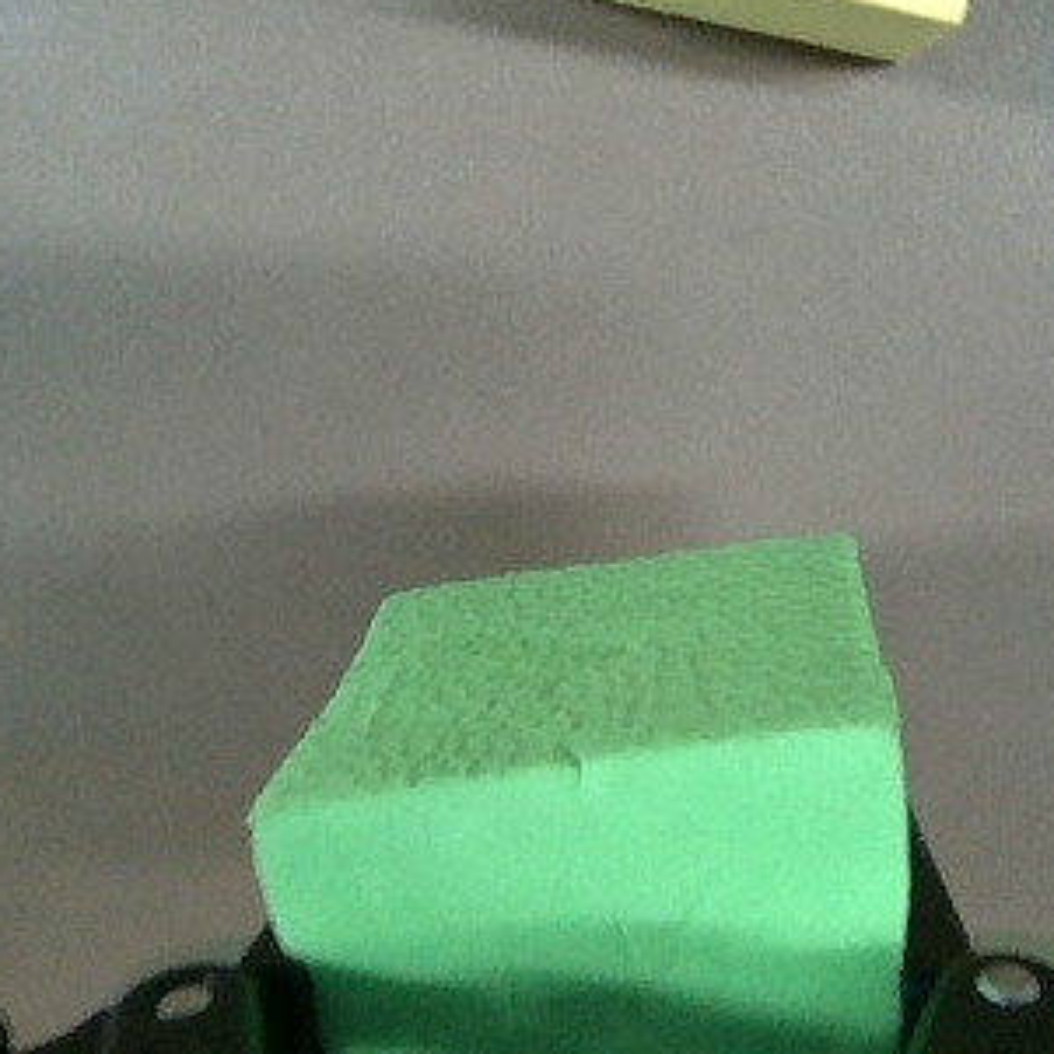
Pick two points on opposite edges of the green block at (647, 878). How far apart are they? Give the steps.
Real size ~ 5.7 cm
Endpoints: (270, 913), (904, 855)
Size in pixels = sqrt((904 - 270)**2 + (913 - 855)**2) = 637 px
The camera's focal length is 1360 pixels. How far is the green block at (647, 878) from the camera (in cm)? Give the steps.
Depth = focal length * real size / size in pixels = 1360 * 5.7 / 637 = 12.2 cm
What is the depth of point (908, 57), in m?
0.22
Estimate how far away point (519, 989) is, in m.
0.12
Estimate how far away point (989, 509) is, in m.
0.25
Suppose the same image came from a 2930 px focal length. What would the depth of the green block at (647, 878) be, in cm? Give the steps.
Depth = focal length * real size / size in pixels = 2930 * 5.7 / 637 = 26.2 cm
